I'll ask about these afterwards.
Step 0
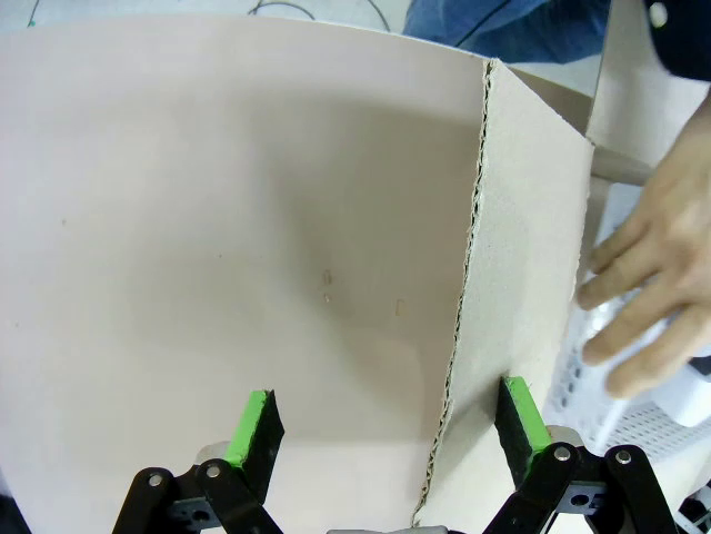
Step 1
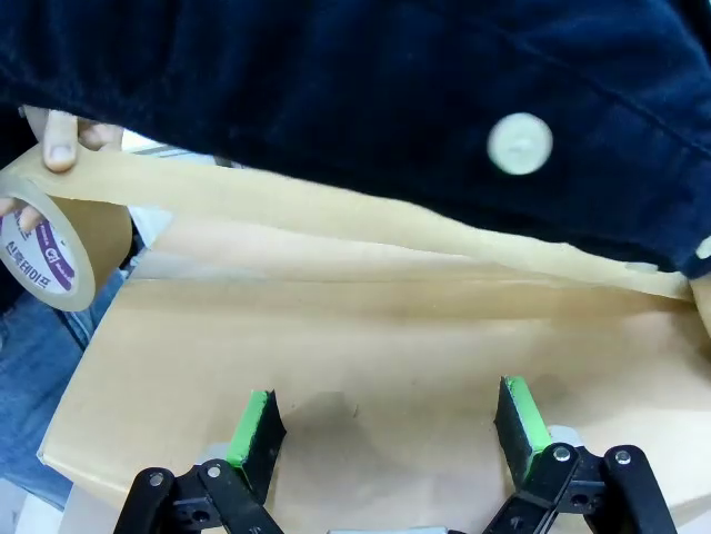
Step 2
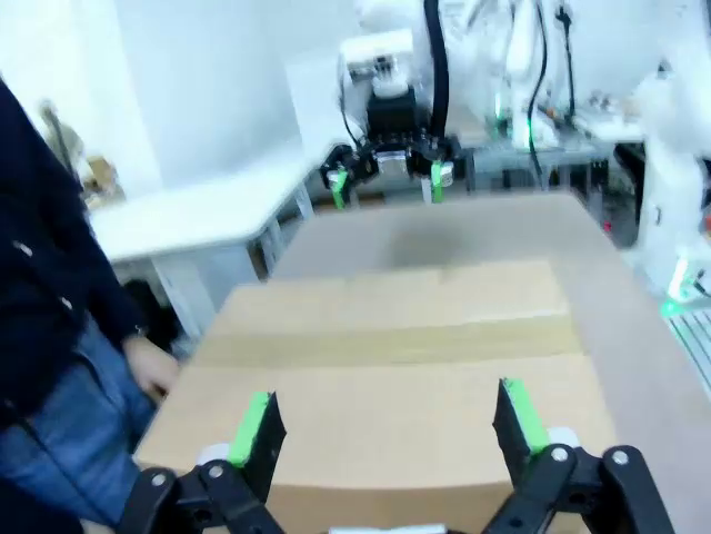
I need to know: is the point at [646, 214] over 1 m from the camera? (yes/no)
no
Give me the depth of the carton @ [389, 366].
0.311 m
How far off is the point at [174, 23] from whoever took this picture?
1.533 m
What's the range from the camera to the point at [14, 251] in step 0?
0.219 m
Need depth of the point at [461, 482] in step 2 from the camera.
0.215 m
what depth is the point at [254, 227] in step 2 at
0.938 m
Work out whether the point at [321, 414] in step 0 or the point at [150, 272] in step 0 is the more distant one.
the point at [321, 414] in step 0
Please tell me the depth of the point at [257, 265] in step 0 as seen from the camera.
0.259 m
